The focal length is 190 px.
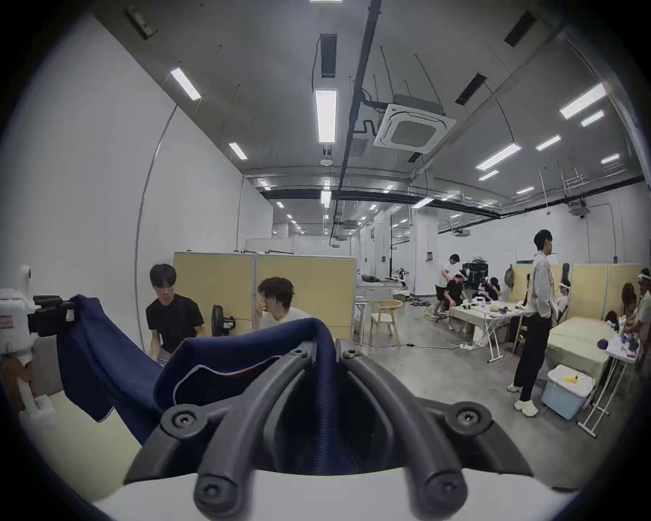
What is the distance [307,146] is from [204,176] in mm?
4516

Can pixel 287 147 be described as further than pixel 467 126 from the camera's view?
Yes

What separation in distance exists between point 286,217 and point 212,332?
5665mm

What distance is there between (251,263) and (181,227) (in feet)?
3.592

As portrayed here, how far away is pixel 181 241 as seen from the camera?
6.259 ft

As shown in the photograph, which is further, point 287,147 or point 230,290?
point 287,147

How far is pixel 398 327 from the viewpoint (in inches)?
151.20

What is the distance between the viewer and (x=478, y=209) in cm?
644.4

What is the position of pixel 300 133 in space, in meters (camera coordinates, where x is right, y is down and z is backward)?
(-0.758, -3.910, -5.085)

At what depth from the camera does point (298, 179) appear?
634.7cm

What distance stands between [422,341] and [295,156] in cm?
680.8

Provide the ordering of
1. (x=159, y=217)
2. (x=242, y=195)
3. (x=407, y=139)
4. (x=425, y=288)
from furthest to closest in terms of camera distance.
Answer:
(x=425, y=288) → (x=242, y=195) → (x=407, y=139) → (x=159, y=217)

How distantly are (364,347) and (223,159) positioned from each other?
3.928m

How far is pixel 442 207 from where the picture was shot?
6353mm

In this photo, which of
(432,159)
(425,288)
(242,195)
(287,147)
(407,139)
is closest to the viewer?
(407,139)

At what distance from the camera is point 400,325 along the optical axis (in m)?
3.983

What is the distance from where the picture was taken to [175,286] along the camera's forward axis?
171.8cm

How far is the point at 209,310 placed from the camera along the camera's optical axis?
1745 mm

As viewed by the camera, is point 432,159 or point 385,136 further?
point 432,159

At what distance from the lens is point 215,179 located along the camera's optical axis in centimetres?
256.4

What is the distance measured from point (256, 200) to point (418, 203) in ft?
16.862

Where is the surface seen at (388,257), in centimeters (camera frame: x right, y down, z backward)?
(242.8, -13.6, -721.7)

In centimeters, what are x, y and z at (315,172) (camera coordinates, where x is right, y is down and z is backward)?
(-34.1, -310.1, -630.7)
